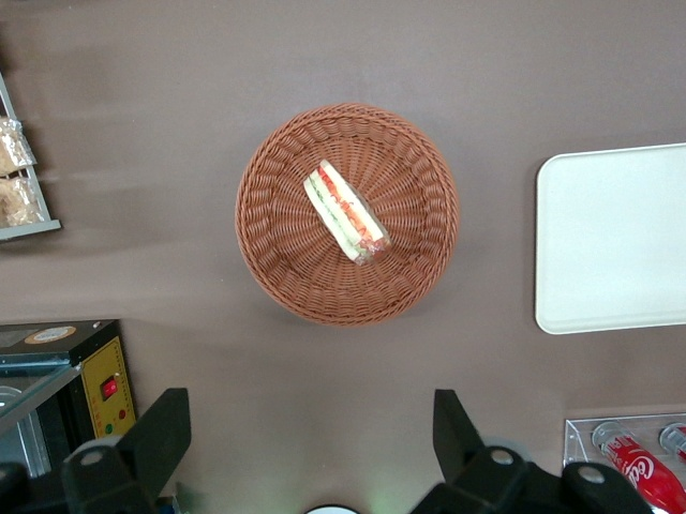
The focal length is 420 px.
### To steer the gripper toward the sandwich, which vertical direction in the image is correct?
up

### if the basket seen at (267, 246) stays where it is, does the gripper have to go left to line up with it? True or false?
true

### The sandwich left or right of gripper?
right

### Say the robot moves its gripper 30 centimeters forward in the direction it's pointing. Would the fingertips end up short of where they'd be level with the basket seen at (267, 246)? True or false?
true

